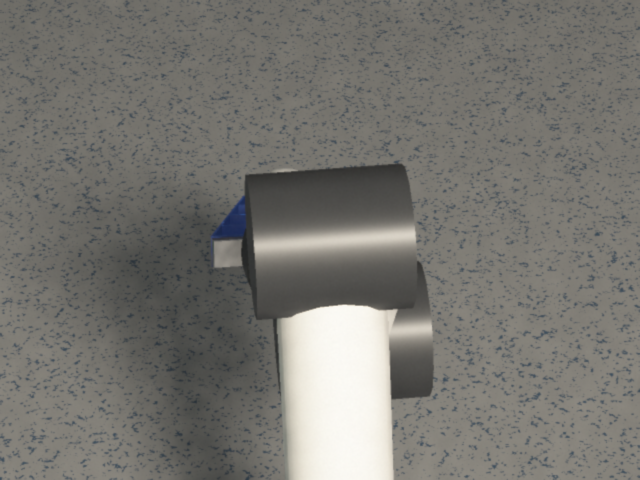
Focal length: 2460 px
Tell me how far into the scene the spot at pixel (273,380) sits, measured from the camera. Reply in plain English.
I'd estimate 1.8m.
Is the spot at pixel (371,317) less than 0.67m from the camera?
no
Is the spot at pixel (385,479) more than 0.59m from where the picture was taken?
yes
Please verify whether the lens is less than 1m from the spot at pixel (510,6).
no
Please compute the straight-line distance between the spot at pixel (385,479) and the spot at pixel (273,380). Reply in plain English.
That's roughly 0.5m.
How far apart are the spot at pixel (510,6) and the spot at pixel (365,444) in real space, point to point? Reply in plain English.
It comes to 1.1m.
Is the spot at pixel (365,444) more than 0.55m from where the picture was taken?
yes
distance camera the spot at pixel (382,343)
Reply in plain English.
It's roughly 1.2m from the lens.
